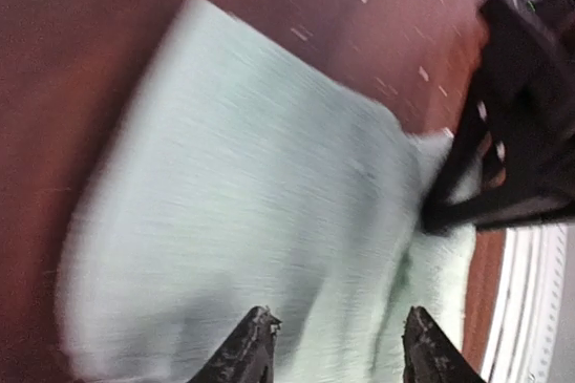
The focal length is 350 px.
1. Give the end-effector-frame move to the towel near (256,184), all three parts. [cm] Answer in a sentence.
Go 3.2 centimetres to the left, 1.6 centimetres up and 5.4 centimetres forward.
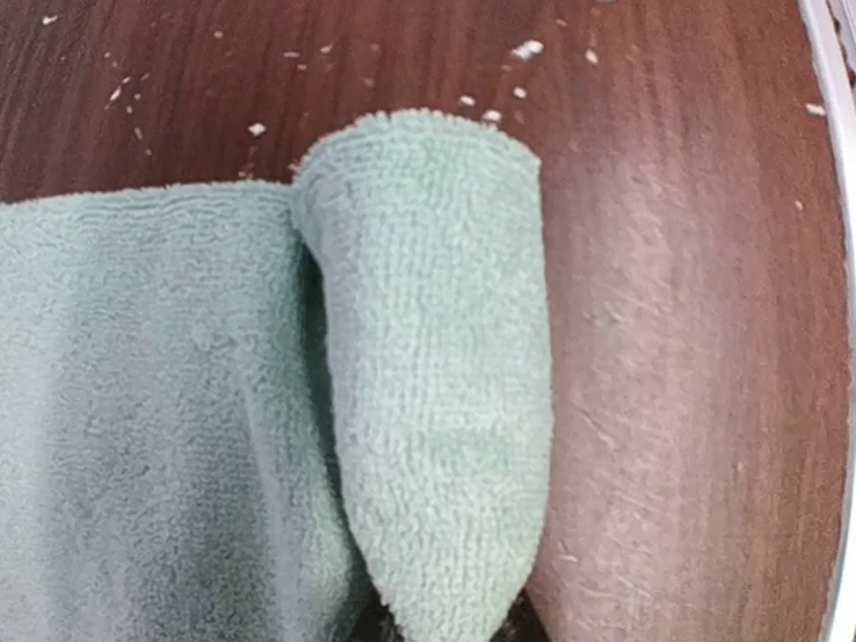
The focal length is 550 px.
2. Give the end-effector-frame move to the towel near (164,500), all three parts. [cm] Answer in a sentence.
Go 6.2 centimetres to the left, 0.6 centimetres up and 1.5 centimetres forward.
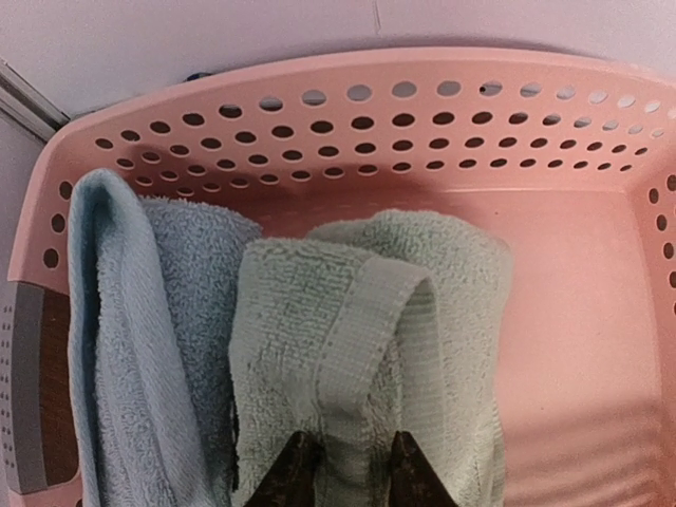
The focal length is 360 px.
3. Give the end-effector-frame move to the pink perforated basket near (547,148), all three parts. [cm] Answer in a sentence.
Go 8.3 centimetres to the right, 7.8 centimetres up and 7.6 centimetres forward.
